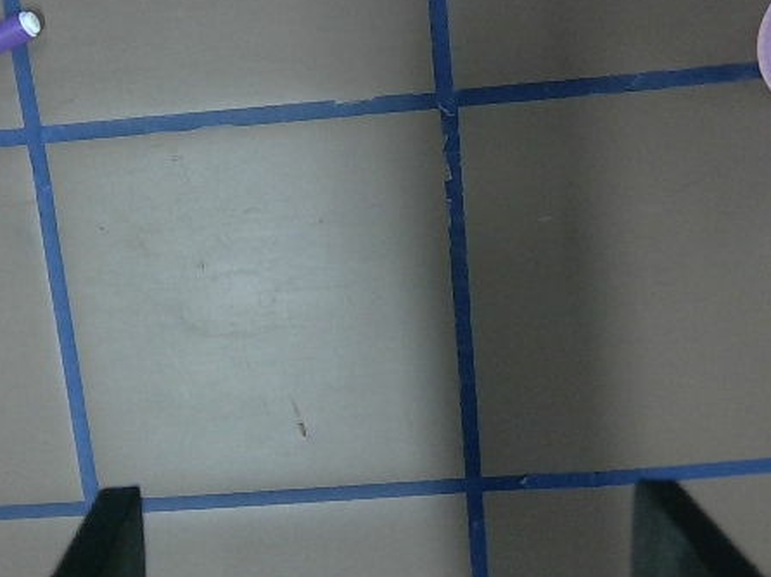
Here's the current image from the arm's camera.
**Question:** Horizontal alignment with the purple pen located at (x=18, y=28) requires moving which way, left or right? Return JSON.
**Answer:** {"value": "left"}

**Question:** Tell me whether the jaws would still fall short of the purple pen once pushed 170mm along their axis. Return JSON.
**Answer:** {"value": true}

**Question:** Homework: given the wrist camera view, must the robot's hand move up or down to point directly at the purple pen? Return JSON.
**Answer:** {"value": "up"}

